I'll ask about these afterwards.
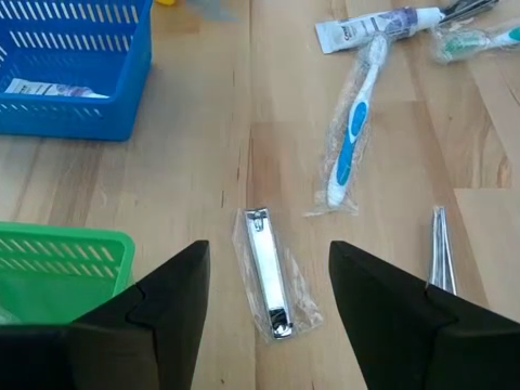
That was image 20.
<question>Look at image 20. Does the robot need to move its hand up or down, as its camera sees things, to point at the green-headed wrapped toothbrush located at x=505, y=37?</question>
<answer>up</answer>
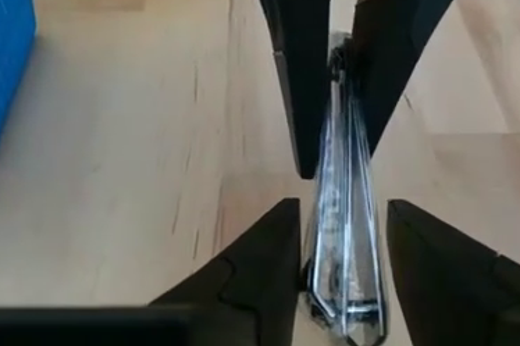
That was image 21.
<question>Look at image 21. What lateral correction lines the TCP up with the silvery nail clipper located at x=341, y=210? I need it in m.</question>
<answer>left by 0.002</answer>
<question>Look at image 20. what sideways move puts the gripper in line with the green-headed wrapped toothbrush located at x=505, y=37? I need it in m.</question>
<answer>right by 0.215</answer>
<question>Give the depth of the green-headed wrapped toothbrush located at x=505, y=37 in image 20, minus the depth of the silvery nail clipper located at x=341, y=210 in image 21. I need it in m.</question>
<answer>0.193</answer>
